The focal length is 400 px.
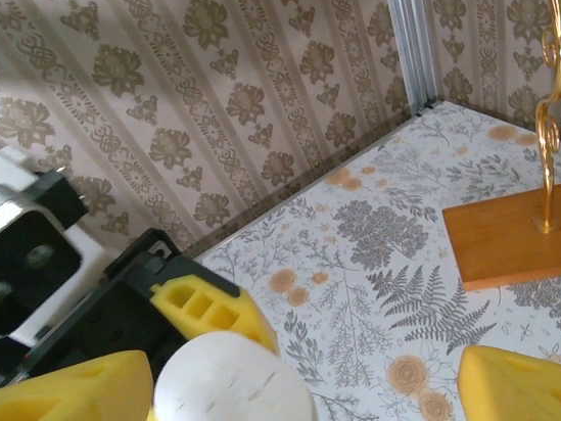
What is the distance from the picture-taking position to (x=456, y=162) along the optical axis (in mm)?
593

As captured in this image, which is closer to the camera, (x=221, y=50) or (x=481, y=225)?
(x=481, y=225)

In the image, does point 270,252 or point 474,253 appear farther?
point 270,252

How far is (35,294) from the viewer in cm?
15.2

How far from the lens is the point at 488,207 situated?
48.7 cm

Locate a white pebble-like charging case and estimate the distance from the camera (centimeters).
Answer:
[234,401], 12.6 centimeters

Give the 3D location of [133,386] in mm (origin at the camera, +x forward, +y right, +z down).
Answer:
(86, -32, 38)

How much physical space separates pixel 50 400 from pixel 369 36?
73.5cm

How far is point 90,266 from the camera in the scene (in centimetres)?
19.3

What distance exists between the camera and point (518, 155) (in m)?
0.56

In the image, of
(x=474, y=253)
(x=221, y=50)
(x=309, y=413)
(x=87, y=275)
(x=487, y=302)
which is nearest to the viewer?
(x=309, y=413)

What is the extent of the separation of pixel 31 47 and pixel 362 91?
1.697ft

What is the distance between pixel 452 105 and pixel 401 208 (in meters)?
0.27

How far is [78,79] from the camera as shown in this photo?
551mm

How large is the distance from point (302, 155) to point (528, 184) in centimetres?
38.1

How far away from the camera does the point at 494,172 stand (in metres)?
0.55

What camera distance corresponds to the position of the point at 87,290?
0.19 m

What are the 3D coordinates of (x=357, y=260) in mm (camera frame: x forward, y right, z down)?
(534, 104, 67)
